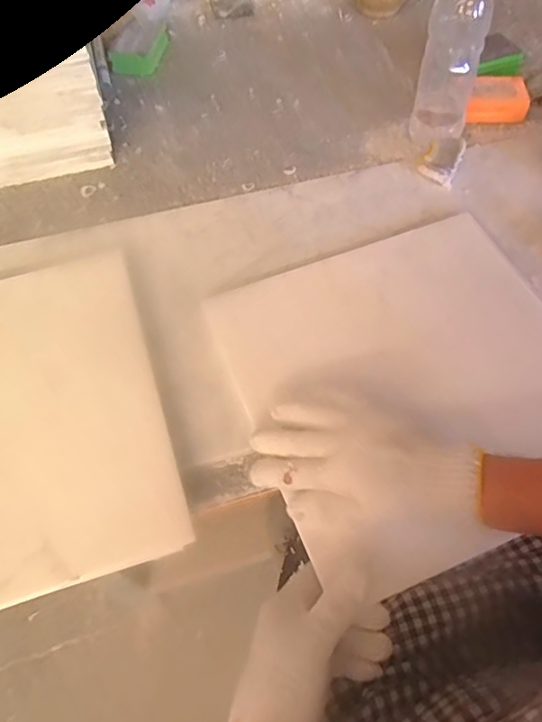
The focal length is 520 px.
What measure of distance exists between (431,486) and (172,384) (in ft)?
0.770

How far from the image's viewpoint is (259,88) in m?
0.725

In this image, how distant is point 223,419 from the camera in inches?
17.86

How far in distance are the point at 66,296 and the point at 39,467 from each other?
0.557 feet

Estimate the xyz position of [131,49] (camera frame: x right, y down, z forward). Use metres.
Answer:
(-0.190, -0.426, 0.718)

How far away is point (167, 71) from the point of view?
0.751 metres

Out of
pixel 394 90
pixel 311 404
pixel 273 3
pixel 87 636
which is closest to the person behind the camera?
pixel 311 404

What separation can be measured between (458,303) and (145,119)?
474 mm

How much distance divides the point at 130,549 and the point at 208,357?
0.583ft

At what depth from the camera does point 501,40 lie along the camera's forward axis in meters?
0.710

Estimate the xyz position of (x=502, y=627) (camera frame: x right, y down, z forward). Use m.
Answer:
(0.184, 0.212, 0.417)

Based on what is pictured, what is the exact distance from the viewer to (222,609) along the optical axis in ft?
3.625

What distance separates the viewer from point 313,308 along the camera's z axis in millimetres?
506

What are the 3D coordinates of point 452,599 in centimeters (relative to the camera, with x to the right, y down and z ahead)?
(15.0, 19.7, 43.3)

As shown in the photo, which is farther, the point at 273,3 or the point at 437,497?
the point at 273,3

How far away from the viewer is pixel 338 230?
565mm

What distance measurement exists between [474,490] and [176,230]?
1.292ft

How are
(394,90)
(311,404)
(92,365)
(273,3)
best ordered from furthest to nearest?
1. (273,3)
2. (394,90)
3. (92,365)
4. (311,404)

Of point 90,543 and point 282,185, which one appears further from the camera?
point 282,185

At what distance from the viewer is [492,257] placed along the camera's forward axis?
1.764ft

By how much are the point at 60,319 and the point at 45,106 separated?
0.256 metres

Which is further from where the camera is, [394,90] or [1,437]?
[394,90]

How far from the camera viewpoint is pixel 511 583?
1.428 ft
